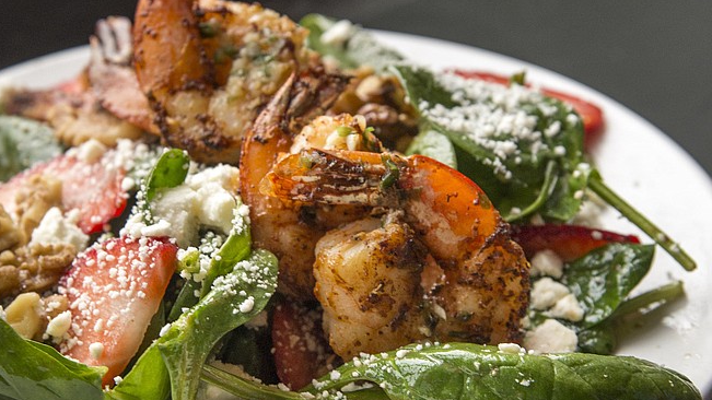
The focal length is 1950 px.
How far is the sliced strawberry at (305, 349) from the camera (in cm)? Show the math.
Endpoints: (280, 297), (307, 386)
Real span ≈ 2.3 cm
Span in the image = sqrt((307 - 280)^2 + (386 - 297)^2) = 93 px
Distance = focal length * real span / span in the image = 1950 * 2.3 / 93 = 48.2 cm
